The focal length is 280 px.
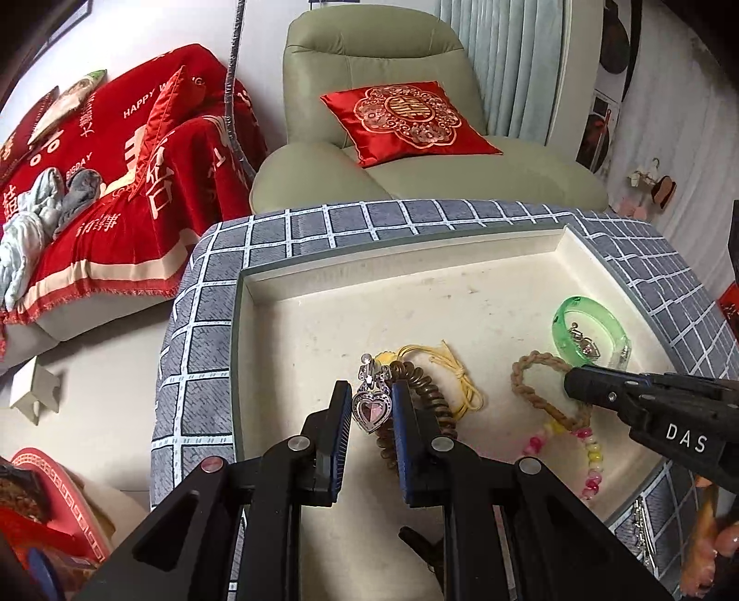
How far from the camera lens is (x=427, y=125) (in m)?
0.64

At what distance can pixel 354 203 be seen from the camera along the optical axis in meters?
0.28

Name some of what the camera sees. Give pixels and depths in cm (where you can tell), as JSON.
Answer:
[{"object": "cream tray", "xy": [416, 268], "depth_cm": 21.2}, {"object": "red sofa", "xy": [116, 185]}, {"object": "silver heart pendant", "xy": [371, 407], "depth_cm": 12.9}, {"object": "green armchair", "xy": [416, 139], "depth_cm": 62.4}]

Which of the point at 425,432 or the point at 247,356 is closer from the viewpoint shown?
the point at 425,432

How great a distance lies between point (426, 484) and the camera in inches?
2.51

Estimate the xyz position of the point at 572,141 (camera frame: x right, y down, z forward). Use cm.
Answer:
(90.0, -78.6, 86.6)

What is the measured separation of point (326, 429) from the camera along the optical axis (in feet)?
0.27

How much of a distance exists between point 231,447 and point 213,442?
0.01 metres

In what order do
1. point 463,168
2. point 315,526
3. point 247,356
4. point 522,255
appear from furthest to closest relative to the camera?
point 463,168, point 522,255, point 247,356, point 315,526

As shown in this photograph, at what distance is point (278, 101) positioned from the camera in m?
1.01

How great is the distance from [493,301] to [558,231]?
115 millimetres

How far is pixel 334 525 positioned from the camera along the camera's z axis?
108 mm

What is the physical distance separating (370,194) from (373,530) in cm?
48.5

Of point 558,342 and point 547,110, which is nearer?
point 558,342

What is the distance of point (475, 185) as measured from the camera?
540 millimetres

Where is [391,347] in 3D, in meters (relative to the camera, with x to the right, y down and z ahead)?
(0.012, 0.019, 0.174)

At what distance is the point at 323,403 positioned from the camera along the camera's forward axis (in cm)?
15.0

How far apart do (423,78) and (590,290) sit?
1026mm
